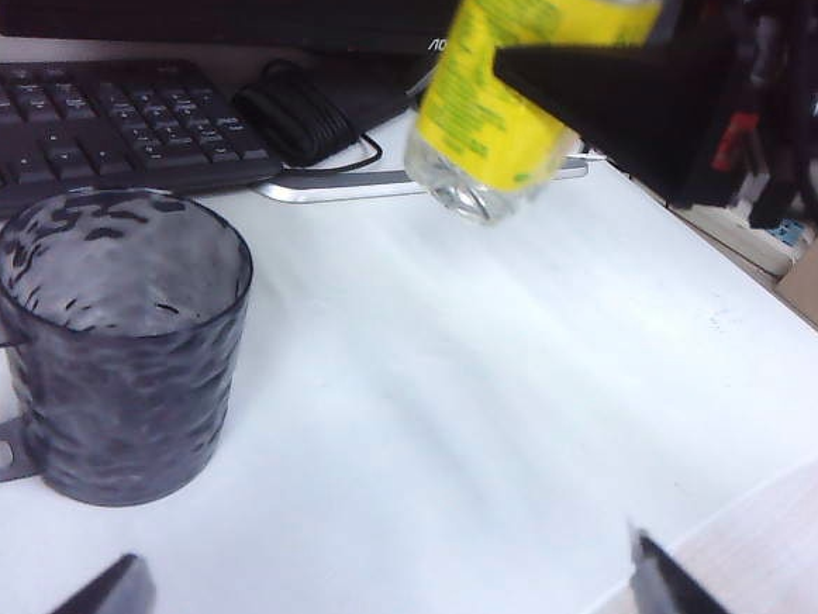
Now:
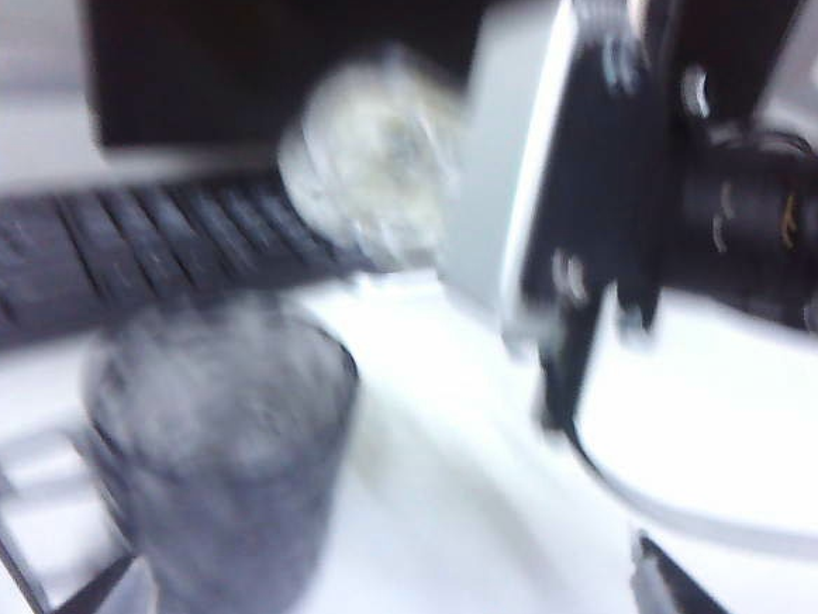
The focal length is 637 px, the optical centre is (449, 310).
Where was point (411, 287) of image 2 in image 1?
[323, 200]
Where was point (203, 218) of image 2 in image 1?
[105, 104]
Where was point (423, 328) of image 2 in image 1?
[331, 235]
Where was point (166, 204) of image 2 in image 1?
[67, 87]
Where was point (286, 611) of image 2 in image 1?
[187, 478]
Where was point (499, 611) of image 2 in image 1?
[383, 484]
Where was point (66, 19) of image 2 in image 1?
out of view
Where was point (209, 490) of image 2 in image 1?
[115, 358]
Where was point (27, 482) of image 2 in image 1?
out of view
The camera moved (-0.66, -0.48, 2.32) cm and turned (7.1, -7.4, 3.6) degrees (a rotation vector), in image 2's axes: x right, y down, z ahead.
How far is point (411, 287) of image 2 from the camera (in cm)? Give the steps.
Match in image 1: (323, 200)
Lens distortion: small
Without the rotation = (323, 200) rotated by (-7.1, 7.4, -3.6) degrees = (404, 287)
Parallax in x = 404 - 411 = -7 px, too small to triangulate
Depth ≈ 41.8 cm
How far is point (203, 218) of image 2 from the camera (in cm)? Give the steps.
Match in image 1: (105, 104)
Lens distortion: small
Without the rotation = (105, 104) rotated by (-7.1, 7.4, -3.6) degrees = (204, 215)
Parallax in y = 215 - 218 = -3 px, too small to triangulate
Depth ≈ 38.8 cm
